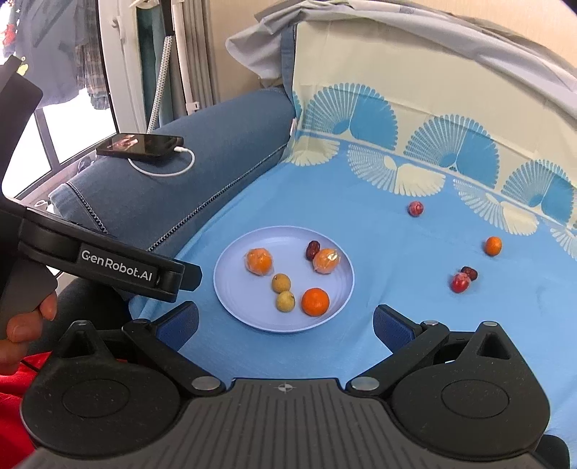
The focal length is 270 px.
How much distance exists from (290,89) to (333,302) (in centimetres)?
61.3

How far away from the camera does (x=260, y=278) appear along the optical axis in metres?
0.387

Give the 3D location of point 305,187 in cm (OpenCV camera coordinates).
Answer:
(4.1, -12.0, 58.4)

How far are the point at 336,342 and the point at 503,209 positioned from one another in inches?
22.03

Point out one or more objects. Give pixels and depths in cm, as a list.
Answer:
- dark date (312,250): 41.0 cm
- phone (141,145): 37.6 cm
- pale blue plate (249,314): 34.2 cm
- red fruit (415,208): 48.9 cm

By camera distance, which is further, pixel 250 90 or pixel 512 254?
pixel 250 90

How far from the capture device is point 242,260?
1.338ft

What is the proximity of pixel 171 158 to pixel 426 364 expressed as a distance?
429 millimetres

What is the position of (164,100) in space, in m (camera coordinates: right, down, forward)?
(-0.421, -0.491, 0.772)

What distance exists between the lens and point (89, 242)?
9.0 centimetres

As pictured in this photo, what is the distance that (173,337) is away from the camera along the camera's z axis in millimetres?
101

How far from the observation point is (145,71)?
74.5 cm

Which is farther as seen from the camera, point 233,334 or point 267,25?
point 267,25

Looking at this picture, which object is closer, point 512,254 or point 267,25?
point 512,254

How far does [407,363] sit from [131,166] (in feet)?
1.387

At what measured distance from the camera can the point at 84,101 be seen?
1512 mm

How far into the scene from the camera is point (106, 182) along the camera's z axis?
322 millimetres

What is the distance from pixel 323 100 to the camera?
646mm
